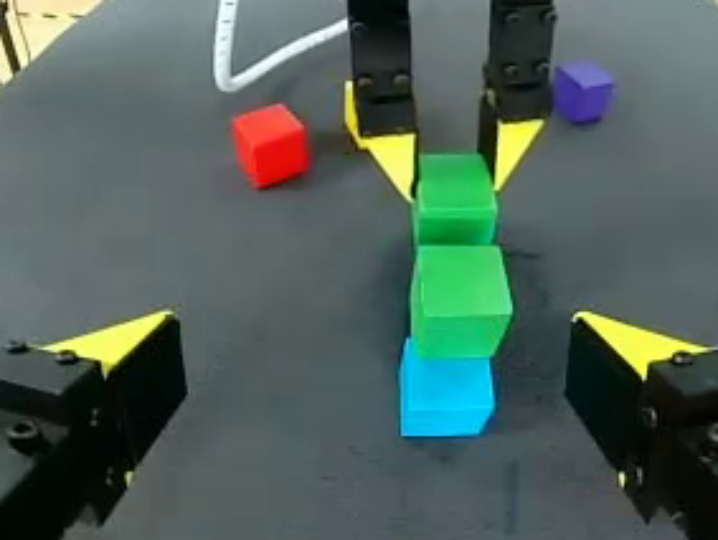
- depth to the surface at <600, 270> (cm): 25.4
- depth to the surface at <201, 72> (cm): 35.5
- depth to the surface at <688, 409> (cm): 6.7
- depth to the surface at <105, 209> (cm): 27.0
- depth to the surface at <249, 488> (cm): 18.8
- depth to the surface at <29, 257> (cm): 24.6
